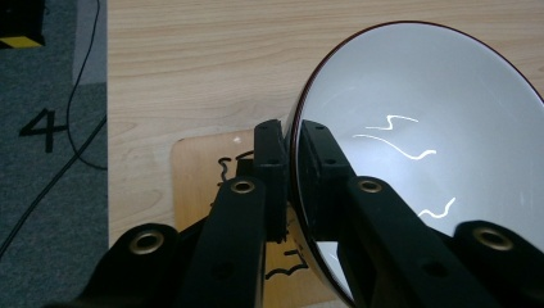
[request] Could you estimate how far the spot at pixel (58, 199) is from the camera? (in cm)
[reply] Maybe 82.5 cm.
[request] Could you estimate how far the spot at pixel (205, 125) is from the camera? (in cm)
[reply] Maybe 24.3 cm.
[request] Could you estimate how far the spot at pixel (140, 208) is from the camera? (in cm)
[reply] Maybe 21.8 cm.
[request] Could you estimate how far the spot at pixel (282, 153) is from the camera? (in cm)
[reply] Maybe 9.3 cm.
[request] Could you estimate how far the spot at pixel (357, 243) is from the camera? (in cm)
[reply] Maybe 7.4 cm.
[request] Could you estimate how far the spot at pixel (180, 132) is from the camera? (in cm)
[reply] Maybe 23.9 cm.
